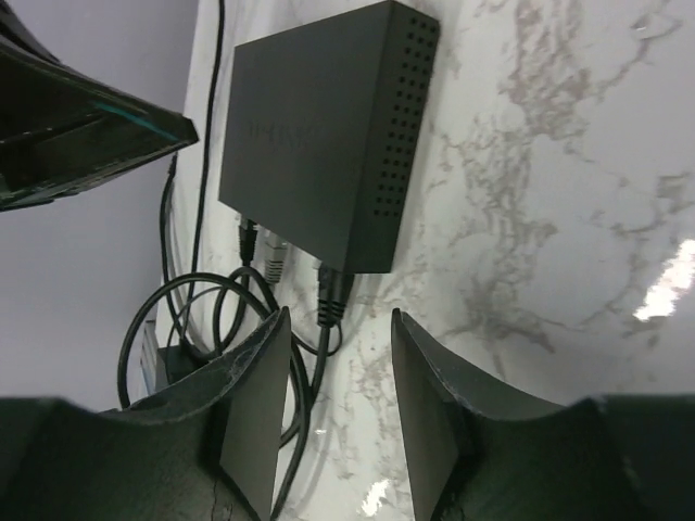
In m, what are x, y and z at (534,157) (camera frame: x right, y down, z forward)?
(0.057, -0.031, 0.128)

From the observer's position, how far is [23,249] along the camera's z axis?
0.503 metres

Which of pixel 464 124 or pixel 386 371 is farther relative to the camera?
pixel 386 371

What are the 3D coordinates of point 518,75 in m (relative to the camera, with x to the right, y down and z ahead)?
(0.054, -0.058, 0.132)

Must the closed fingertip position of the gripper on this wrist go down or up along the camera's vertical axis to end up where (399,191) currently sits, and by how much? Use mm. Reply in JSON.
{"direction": "up", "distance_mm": 49}

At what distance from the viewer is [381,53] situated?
0.494ft

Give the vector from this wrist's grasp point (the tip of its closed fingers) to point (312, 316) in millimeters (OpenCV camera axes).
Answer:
(-16, 9, 85)

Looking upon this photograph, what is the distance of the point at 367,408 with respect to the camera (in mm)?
194

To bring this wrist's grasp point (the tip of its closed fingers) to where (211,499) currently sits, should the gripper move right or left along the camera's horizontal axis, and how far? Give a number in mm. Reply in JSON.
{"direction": "left", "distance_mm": 19}

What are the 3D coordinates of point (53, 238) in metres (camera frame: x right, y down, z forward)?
(-0.357, -0.029, 0.514)

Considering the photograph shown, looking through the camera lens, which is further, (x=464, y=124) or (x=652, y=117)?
(x=464, y=124)

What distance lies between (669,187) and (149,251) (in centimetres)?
59.4

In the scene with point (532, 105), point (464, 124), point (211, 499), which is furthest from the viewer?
point (464, 124)

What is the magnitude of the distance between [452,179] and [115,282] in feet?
1.834

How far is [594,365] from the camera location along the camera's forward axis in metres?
0.113

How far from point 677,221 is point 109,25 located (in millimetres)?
525

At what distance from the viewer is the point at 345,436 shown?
20.7cm

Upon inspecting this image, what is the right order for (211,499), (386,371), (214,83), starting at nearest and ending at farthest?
(211,499) < (386,371) < (214,83)

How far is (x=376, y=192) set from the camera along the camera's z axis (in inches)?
6.48

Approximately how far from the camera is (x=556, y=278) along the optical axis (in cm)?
12.2

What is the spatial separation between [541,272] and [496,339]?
2.7 cm

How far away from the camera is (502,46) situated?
13.7 cm

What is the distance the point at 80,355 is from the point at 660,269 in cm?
70.1

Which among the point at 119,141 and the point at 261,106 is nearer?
the point at 119,141

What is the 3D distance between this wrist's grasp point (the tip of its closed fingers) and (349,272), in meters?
0.026

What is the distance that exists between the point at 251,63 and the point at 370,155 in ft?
0.420

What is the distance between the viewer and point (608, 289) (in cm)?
11.0
